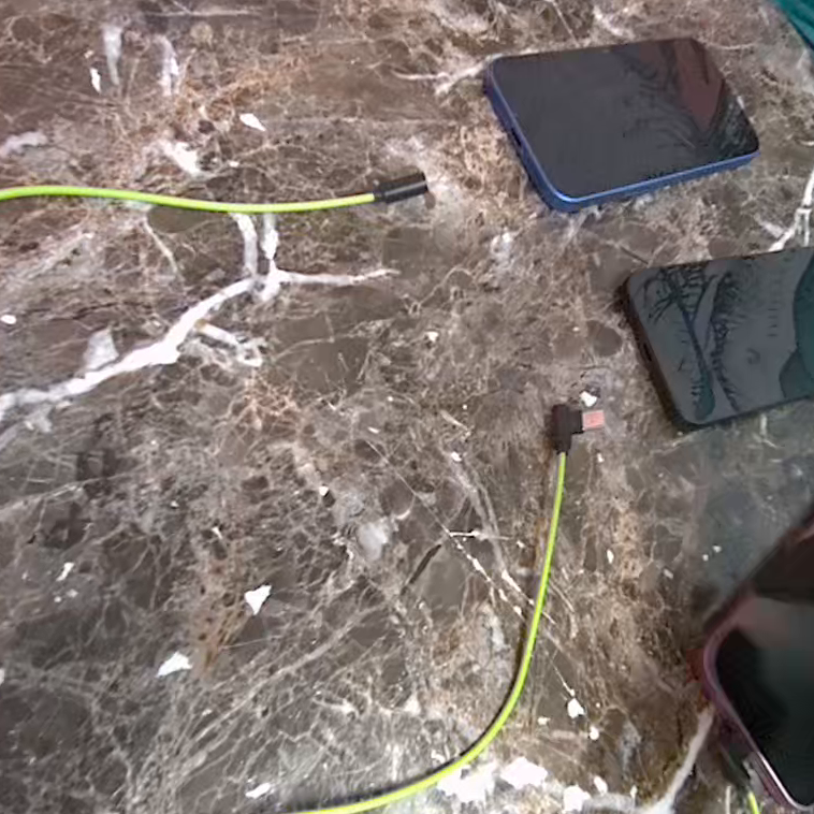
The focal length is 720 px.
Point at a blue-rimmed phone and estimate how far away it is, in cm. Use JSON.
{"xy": [621, 117], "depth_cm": 34.3}
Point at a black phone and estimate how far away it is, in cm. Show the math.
Position in the image: (755, 335)
Edges: (733, 256), (774, 408)
Size in the image = √((774 − 733)² + (408 − 256)²) = 157 px
Actual size ≈ 7.3 cm
Distance = focal length × actual size / size in the image = 720 × 7.3 / 157 = 33.5 cm
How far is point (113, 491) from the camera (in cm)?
20.6
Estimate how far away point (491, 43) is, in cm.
33.0
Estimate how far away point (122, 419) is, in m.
0.213
